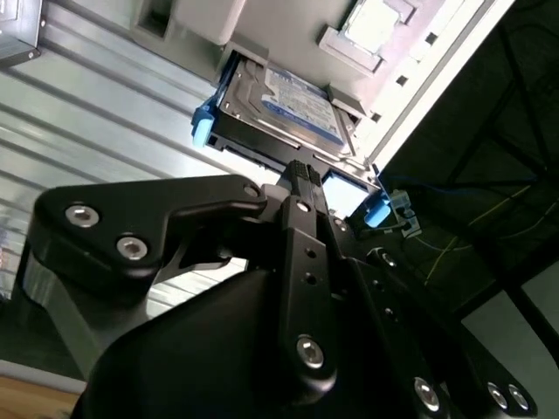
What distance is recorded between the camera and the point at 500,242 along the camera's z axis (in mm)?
1468

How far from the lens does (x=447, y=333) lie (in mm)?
95

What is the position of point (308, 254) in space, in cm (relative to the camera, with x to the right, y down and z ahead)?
(0.8, 1.3, 9.7)

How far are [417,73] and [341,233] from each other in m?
0.25

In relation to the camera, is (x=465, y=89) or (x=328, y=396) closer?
(x=328, y=396)

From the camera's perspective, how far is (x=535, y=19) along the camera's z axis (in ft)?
3.34

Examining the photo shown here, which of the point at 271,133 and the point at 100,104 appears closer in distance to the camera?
the point at 271,133

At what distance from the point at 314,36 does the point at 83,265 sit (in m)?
0.28

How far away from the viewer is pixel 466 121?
1186mm

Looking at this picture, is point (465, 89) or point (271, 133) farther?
point (465, 89)

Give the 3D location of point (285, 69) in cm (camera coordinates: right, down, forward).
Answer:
(0.6, -12.1, 30.2)

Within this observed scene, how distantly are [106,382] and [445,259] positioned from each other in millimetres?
1669

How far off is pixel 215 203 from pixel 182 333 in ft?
0.14

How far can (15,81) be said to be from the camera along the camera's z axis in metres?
0.32

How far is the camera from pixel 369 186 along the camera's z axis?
7.77 inches

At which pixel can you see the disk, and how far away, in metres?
(283, 105), 0.220 metres

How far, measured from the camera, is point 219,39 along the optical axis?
0.539 feet

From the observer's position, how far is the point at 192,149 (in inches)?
13.97
